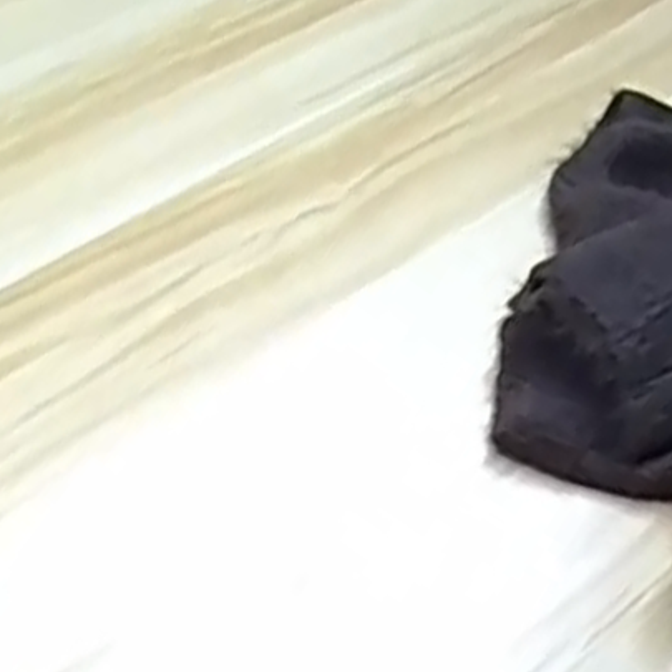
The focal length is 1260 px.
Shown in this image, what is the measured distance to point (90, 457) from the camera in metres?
0.727

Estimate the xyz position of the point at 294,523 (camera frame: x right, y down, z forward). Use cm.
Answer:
(-2.5, 11.2, 74.6)

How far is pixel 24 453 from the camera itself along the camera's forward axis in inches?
27.90

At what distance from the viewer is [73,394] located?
0.732m

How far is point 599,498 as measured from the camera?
735mm

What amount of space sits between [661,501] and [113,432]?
12.53 inches

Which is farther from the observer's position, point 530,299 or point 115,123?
point 115,123

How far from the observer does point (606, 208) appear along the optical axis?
2.802ft

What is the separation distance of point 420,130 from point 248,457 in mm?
286

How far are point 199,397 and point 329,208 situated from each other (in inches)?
6.60

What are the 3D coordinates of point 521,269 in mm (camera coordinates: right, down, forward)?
(116, -41, 813)

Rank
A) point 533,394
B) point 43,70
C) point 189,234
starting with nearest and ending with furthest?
point 533,394 → point 189,234 → point 43,70

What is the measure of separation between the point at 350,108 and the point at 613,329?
10.90 inches

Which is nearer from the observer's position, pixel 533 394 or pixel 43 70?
pixel 533 394

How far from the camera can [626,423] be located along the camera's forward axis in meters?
0.723

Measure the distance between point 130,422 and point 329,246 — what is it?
18.9 centimetres

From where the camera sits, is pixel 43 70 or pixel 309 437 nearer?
pixel 309 437

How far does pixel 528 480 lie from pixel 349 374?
13.2cm

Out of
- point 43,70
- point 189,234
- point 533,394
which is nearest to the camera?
point 533,394

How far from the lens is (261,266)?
81.1 centimetres

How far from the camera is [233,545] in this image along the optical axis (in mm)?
733

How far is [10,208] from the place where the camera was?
2.746ft

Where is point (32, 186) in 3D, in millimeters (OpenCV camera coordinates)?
(-204, -100, 845)
